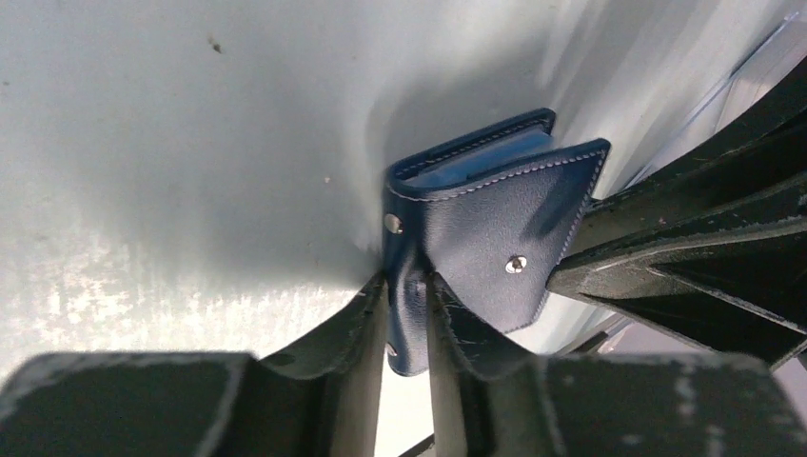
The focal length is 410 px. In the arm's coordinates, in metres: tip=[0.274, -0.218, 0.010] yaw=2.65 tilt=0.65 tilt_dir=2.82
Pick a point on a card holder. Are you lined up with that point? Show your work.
Card holder: at (485, 195)
Spot straight below the gripper: (402, 281)
Error right in the image ≈ 0.022 m
Error up in the image ≈ 0.038 m
Image right, in the arm's axes = (cos(yaw), sin(yaw)) = (cos(2.65), sin(2.65)) = (-0.882, 0.472)
Image up, in the arm's axes = (-sin(yaw), cos(yaw)) = (-0.472, -0.882)
Move = error right × image right + error up × image up = 0.022 × (-0.882, 0.472) + 0.038 × (-0.472, -0.882) = (-0.037, -0.023) m
Goal = tip + move = (0.274, -0.218) + (-0.037, -0.023) = (0.237, -0.241) m
Length of the move = √((-0.037)² + (-0.023)²) = 0.044 m
Lined up (within 0.02 m)? 0.044 ≥ 0.02, so no
